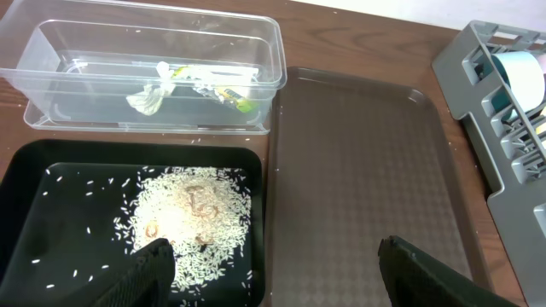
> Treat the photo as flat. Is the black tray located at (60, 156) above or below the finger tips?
above
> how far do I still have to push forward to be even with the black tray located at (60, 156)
22.7 cm
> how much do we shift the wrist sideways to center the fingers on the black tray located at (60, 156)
26.2 cm left
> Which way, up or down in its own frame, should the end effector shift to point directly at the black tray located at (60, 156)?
down
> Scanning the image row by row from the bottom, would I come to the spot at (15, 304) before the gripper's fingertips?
yes
